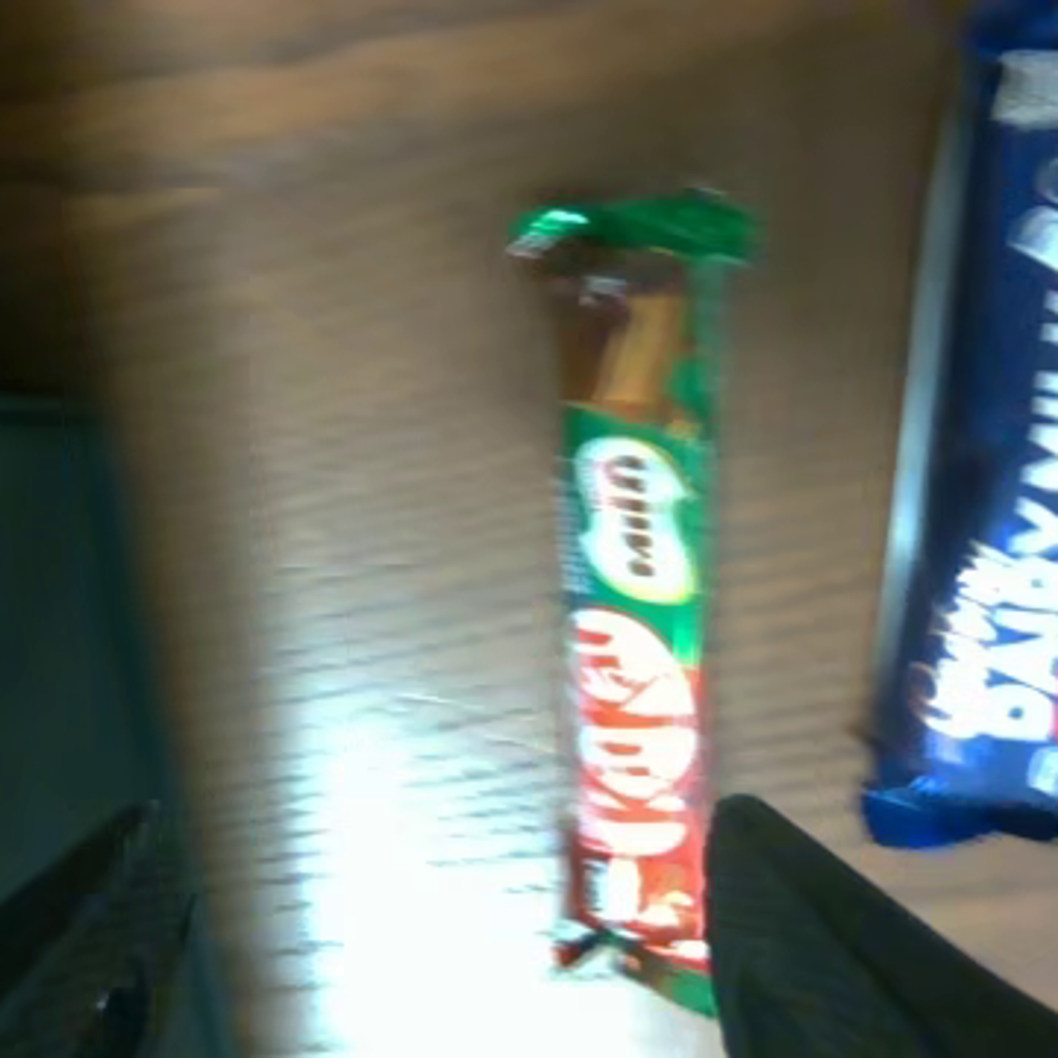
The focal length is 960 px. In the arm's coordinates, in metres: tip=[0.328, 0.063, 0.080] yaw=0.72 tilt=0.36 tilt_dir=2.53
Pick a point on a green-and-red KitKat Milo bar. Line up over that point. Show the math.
Green-and-red KitKat Milo bar: pixel (636, 254)
Spot straight below the gripper: (473, 664)
Gap right in the picture: about 0.027 m
Gap up in the picture: about 0.075 m
Picture right, in the arm's axes = (cos(yaw), sin(yaw)) = (cos(0.72), sin(0.72)) = (0.752, 0.659)
Picture up, in the arm's axes = (-sin(yaw), cos(yaw)) = (-0.659, 0.752)
Move = gap right * picture right + gap up * picture up = 0.027 * (0.752, 0.659) + 0.075 * (-0.659, 0.752) = (-0.029, 0.074) m
New position = tip + move = (0.328, 0.063) + (-0.029, 0.074) = (0.299, 0.137) m
Distance to move = sqrt((-0.029)^2 + 0.074^2) = 0.079 m
Lined up before moving (within 0.02 m)? 0.079 >= 0.02, so no
